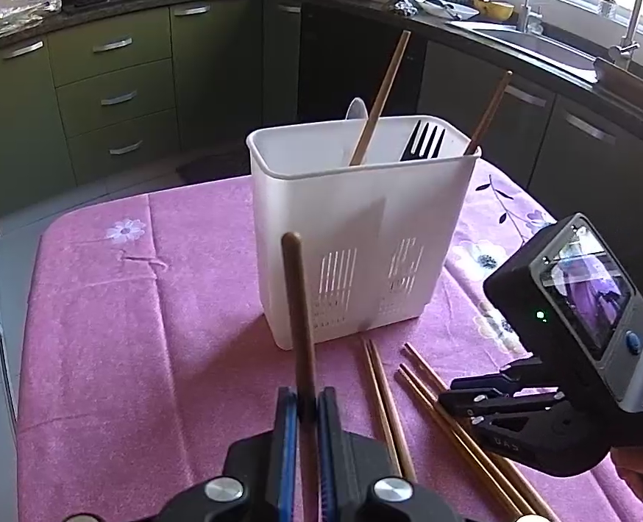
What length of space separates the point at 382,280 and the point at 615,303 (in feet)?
0.552

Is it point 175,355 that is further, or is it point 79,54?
point 79,54

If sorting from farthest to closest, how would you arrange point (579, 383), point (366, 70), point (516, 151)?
point (366, 70), point (516, 151), point (579, 383)

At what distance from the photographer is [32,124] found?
1.392m

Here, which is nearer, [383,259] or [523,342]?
[523,342]

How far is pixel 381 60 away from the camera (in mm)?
1275

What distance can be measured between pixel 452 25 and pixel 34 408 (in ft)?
4.089

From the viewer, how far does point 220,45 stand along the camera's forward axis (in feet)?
5.490

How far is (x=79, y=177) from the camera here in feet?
5.422

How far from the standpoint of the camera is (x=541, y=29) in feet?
4.131

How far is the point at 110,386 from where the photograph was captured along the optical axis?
30.7 centimetres

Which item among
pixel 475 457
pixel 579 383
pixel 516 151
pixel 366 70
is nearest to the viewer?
pixel 579 383

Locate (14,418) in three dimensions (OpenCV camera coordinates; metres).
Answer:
(-0.835, 0.417, 0.969)

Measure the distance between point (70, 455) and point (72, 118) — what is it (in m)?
1.602

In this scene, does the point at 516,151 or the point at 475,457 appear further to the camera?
the point at 516,151

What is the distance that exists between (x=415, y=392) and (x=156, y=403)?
19.1cm

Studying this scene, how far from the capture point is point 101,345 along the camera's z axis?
0.336 meters

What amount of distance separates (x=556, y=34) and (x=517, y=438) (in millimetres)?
1532

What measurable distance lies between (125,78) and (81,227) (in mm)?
1352

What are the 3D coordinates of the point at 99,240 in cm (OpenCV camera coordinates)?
(-23.3, -2.5, 43.7)

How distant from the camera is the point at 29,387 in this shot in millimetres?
294

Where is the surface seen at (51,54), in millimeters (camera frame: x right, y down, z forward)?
(-945, -756, 1284)

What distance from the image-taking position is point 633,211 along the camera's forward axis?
2.587 ft
